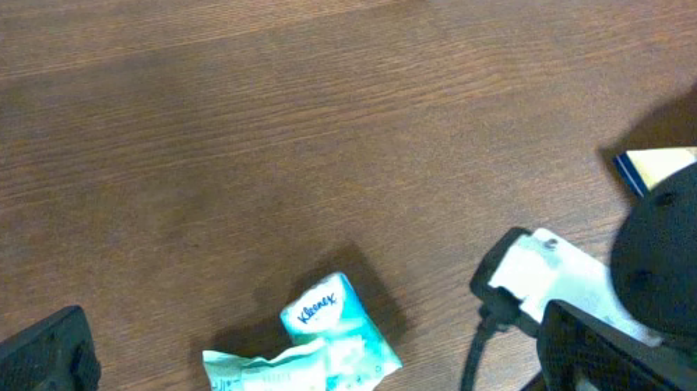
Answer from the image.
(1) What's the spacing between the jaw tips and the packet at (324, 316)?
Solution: 22 cm
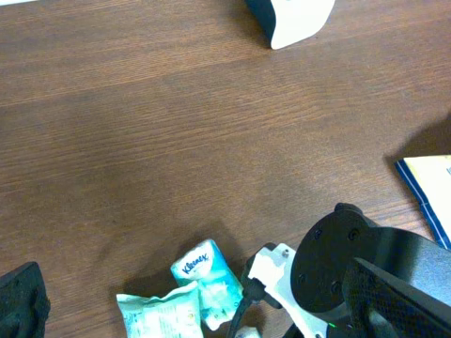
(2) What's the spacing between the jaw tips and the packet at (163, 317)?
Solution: 23 cm
